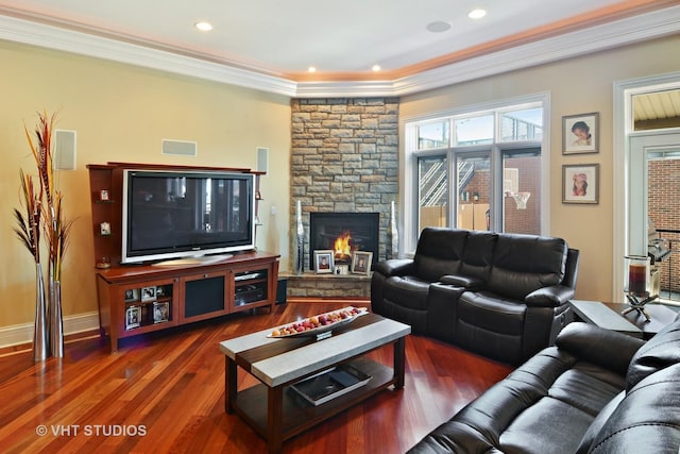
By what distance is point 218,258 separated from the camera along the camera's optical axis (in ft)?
13.2

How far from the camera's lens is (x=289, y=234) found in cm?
525

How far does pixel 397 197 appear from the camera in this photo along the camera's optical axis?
5.21 meters

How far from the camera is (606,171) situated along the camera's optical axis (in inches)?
140

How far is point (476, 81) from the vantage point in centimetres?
443

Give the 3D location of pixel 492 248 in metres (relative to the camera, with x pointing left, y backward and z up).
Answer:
(-1.56, -3.79, -0.22)

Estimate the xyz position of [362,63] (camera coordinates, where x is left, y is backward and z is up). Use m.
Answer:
(-0.28, -4.62, 2.04)

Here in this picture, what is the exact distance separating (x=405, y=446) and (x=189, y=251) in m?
2.89

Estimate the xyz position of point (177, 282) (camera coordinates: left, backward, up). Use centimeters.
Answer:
(159, -362, -54)

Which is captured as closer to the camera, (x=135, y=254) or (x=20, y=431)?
(x=20, y=431)

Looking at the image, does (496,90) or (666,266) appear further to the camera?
(496,90)

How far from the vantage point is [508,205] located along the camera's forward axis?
176 inches

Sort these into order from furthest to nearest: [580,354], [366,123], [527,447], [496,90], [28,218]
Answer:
[366,123] → [496,90] → [28,218] → [580,354] → [527,447]

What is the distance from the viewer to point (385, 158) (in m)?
5.18

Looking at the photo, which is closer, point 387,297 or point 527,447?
point 527,447

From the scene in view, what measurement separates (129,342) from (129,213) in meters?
1.22

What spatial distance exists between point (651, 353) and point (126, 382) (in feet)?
10.3

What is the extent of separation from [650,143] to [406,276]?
8.50 feet

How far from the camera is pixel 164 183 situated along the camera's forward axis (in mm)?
3727

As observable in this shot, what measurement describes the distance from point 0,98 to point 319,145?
331 cm

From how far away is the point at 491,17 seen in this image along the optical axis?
348 centimetres

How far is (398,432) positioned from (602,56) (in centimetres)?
382

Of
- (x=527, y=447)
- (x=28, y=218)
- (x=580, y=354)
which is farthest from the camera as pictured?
(x=28, y=218)
